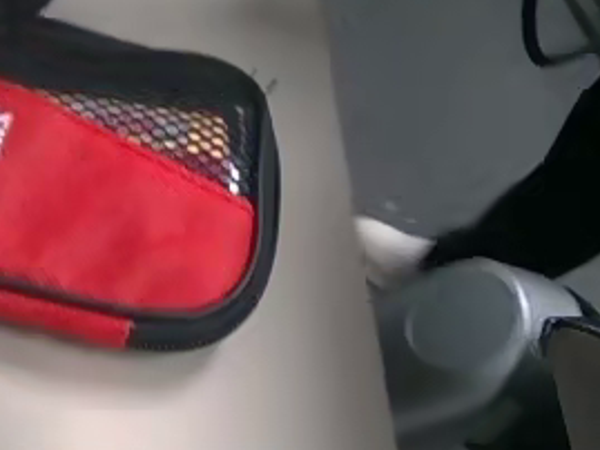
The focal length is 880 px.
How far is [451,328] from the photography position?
0.407 m

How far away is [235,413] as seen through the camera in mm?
228

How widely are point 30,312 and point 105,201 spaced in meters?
0.039

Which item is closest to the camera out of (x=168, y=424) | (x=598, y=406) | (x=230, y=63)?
(x=598, y=406)

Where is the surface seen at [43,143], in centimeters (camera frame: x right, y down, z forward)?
(-6.9, -2.2, 23.3)

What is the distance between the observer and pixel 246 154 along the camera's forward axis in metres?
0.265

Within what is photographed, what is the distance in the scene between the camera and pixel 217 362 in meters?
0.236

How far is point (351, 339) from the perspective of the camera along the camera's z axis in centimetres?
26.8

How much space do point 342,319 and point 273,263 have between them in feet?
0.123

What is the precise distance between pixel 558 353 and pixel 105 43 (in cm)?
20.4

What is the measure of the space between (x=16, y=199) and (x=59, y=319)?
0.112 feet

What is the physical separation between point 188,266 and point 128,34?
118 millimetres

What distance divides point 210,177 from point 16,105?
58mm

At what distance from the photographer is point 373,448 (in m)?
0.239

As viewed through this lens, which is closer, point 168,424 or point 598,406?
point 598,406

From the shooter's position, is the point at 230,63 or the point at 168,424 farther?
the point at 230,63

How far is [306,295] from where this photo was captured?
10.67 inches

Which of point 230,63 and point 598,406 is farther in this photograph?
point 230,63

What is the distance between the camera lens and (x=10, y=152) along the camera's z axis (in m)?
0.225

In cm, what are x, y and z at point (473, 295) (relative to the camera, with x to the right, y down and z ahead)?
(7.8, 3.3, 41.1)

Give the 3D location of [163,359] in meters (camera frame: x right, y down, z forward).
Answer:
(-0.036, 0.035, 0.227)

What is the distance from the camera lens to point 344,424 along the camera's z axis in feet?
0.790

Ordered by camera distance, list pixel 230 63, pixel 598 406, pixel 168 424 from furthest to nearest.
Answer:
1. pixel 230 63
2. pixel 168 424
3. pixel 598 406
